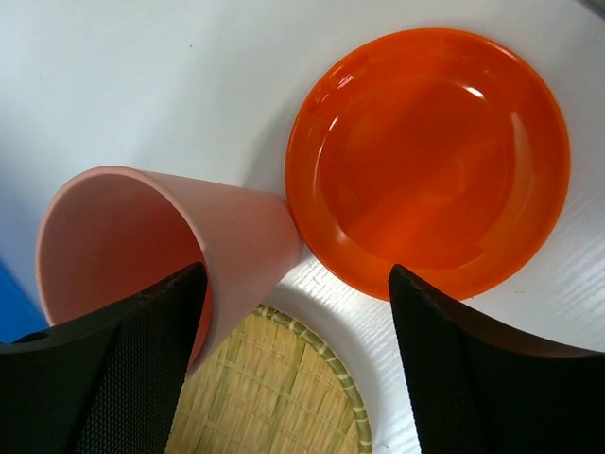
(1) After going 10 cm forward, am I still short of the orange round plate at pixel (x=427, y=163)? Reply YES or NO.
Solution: NO.
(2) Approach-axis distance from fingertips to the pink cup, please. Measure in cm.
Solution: 2.9
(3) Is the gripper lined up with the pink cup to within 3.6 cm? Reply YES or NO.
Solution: NO.
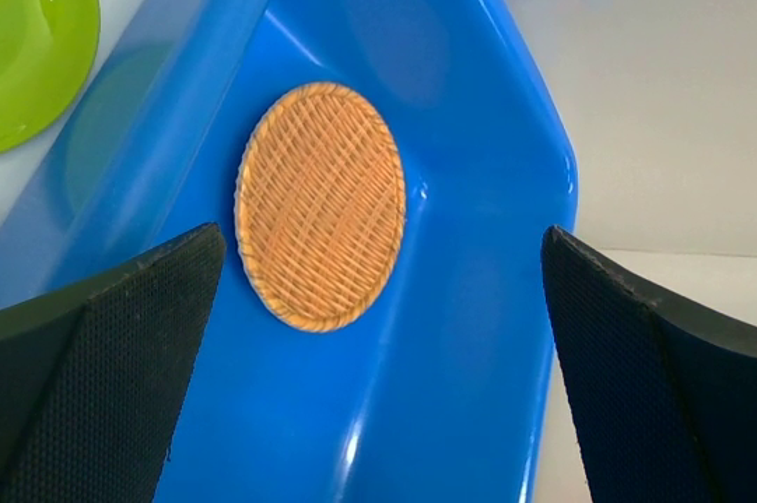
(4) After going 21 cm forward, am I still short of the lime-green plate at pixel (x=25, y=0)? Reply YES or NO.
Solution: NO.
